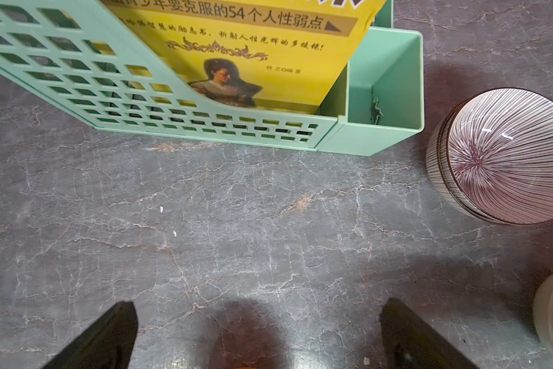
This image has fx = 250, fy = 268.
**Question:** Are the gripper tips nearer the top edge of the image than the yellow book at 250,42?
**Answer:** No.

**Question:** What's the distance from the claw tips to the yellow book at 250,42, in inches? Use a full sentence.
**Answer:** From the end effector fingertips to the yellow book at 250,42 it is 5.2in.

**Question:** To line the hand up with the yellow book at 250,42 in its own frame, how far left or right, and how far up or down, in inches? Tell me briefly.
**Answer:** Go 0.2in left and 3.2in up.

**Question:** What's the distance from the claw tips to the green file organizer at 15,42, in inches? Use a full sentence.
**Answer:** From the end effector fingertips to the green file organizer at 15,42 it is 7.4in.

